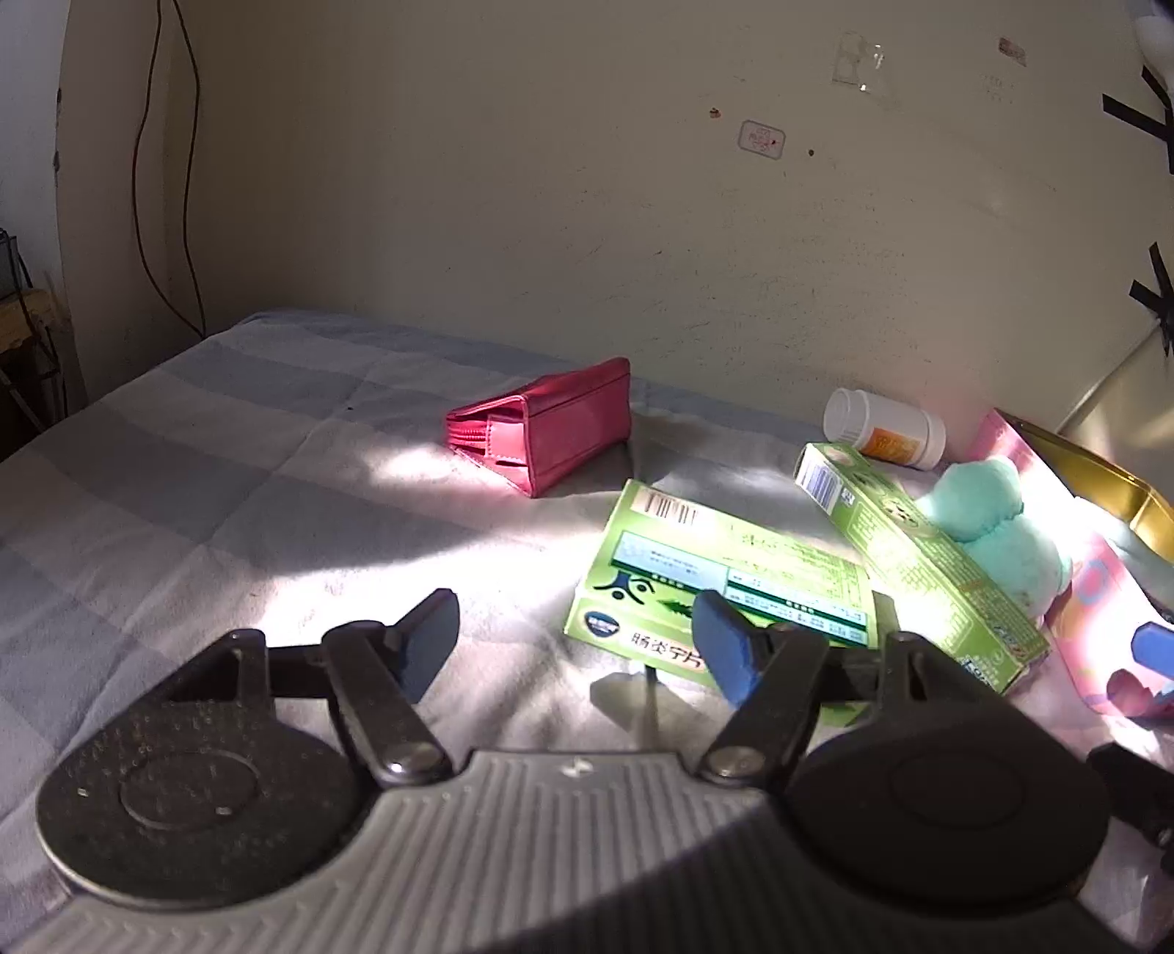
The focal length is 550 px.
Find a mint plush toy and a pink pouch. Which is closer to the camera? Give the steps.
Mint plush toy: at (999, 529), depth ≈ 23.7 cm
Pink pouch: at (547, 434), depth ≈ 27.8 cm
Compare the depths: 23.7 < 27.8
Answer: mint plush toy
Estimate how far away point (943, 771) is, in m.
0.049
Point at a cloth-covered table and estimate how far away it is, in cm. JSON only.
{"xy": [221, 478], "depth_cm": 24.7}
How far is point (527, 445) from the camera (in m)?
0.271
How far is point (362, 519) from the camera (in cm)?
24.5
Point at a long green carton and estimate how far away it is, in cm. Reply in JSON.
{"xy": [925, 566], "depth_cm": 23.5}
